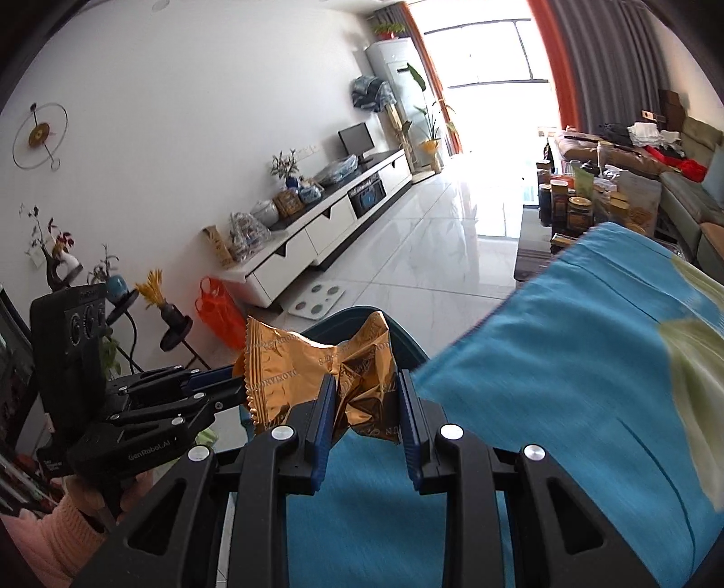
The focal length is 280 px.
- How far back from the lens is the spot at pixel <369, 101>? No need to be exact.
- 220 cm
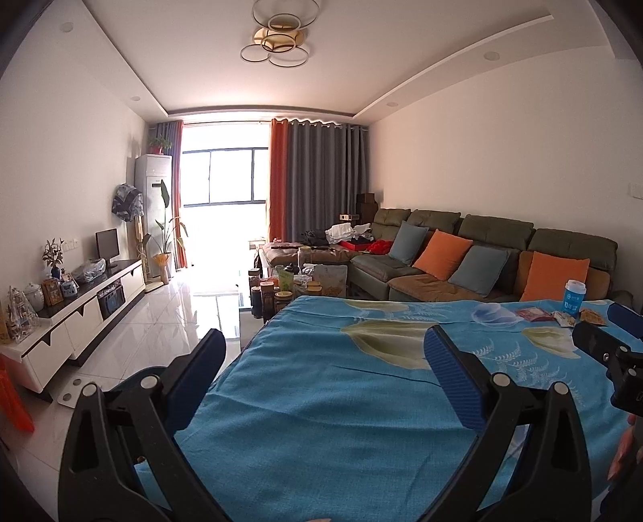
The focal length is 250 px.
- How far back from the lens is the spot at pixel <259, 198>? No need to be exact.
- 363 cm
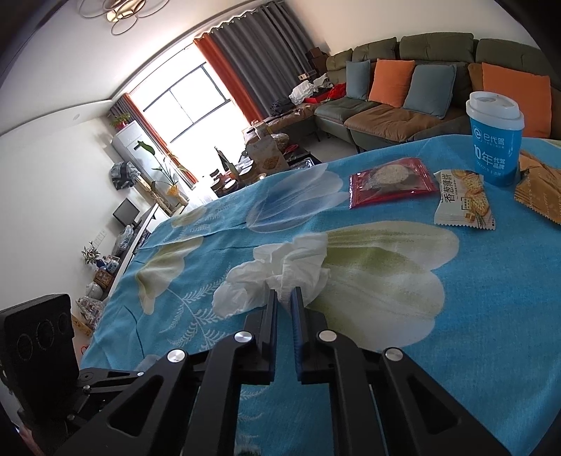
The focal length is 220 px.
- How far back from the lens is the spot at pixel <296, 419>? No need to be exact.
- 9 cm
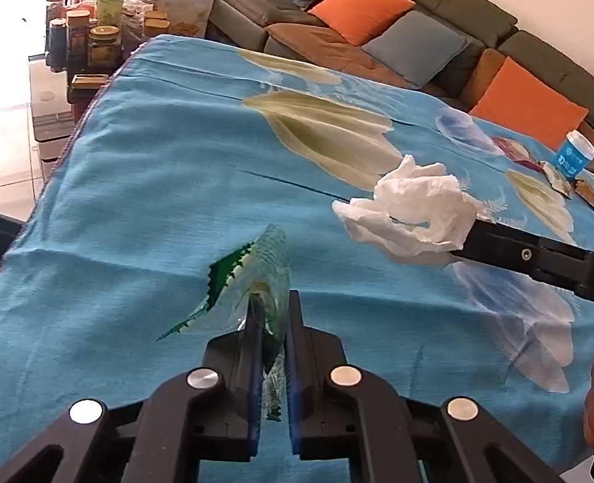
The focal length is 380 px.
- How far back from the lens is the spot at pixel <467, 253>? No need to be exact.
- 16 cm
